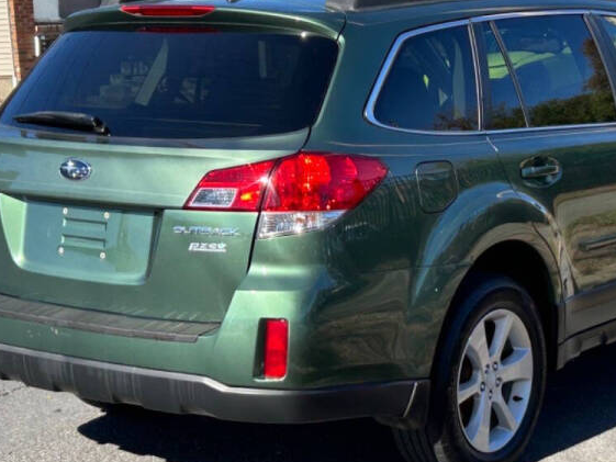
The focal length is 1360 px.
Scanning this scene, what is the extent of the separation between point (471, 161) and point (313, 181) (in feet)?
2.57

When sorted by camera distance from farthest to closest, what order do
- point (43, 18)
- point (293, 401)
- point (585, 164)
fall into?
1. point (43, 18)
2. point (585, 164)
3. point (293, 401)

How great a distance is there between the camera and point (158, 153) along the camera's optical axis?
455 cm

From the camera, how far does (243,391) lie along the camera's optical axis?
4.39 meters

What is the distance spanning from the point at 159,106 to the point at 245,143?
0.47 meters

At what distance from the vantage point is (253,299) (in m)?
4.36

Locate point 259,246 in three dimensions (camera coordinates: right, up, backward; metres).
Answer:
(-0.15, -0.05, -4.36)

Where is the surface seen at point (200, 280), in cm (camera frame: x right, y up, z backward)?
(-35, -16, -446)

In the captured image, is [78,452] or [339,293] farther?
[78,452]

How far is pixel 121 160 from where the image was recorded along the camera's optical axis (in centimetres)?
462

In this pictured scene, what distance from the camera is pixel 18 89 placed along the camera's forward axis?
537cm

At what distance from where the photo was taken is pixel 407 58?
4.94m

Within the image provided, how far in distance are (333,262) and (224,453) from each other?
1447mm

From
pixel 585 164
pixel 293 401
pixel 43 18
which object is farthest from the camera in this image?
pixel 43 18

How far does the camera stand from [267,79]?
15.5 ft

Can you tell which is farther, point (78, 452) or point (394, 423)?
point (78, 452)

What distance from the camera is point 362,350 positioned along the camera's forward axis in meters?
4.50

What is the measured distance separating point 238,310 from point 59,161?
91 cm

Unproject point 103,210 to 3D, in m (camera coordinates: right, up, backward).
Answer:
(-0.70, 0.07, -4.68)

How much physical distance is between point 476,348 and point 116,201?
1.41 m

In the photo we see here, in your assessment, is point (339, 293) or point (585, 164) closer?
point (339, 293)

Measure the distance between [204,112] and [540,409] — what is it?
2.03 metres

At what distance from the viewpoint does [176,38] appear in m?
4.97
